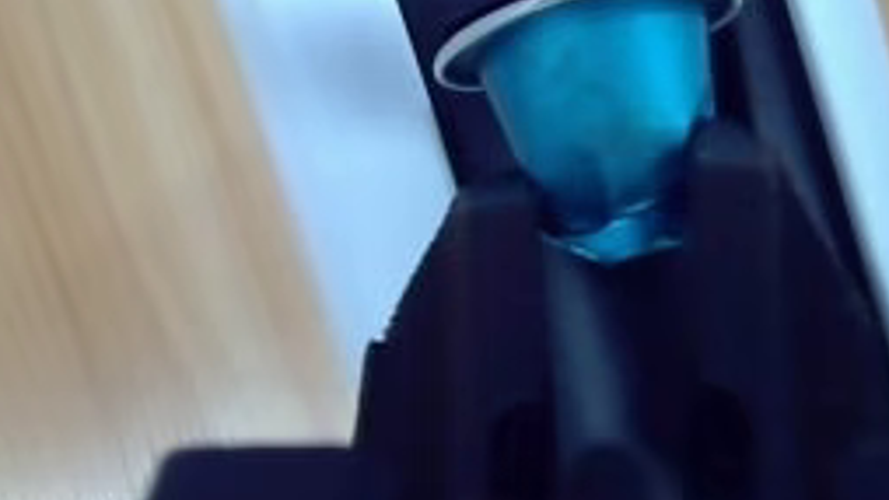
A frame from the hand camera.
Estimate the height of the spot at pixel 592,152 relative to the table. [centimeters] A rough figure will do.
23 centimetres

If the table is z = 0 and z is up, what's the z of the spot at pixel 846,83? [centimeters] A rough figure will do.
21 centimetres

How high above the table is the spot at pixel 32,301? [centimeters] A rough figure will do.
0 centimetres

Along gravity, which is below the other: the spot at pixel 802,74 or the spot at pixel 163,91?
The spot at pixel 163,91

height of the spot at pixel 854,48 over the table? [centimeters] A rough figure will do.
21 centimetres

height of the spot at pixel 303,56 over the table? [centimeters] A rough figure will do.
20 centimetres

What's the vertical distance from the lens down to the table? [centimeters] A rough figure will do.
35 centimetres

